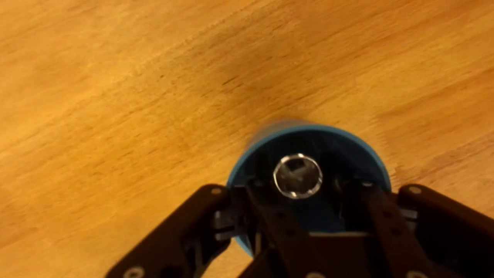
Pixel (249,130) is 0cm above the work surface.
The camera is 20cm above the work surface.
